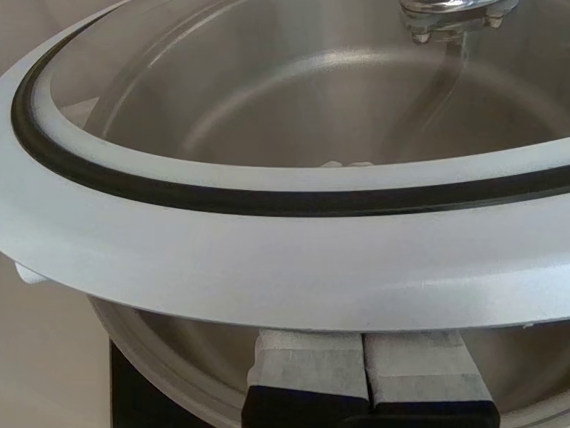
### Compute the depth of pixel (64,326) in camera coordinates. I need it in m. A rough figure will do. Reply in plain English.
In this image, the depth of pixel (64,326) is roughly 0.32 metres.

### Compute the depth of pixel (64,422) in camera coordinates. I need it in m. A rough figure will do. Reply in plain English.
In this image, the depth of pixel (64,422) is roughly 0.29 metres.

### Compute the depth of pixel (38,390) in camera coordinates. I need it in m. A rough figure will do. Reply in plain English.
In this image, the depth of pixel (38,390) is roughly 0.30 metres.

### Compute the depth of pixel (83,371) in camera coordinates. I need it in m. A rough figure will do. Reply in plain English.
In this image, the depth of pixel (83,371) is roughly 0.30 metres.

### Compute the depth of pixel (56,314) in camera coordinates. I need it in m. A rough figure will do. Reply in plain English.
In this image, the depth of pixel (56,314) is roughly 0.33 metres.

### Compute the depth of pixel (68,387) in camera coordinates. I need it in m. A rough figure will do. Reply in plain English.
In this image, the depth of pixel (68,387) is roughly 0.30 metres.

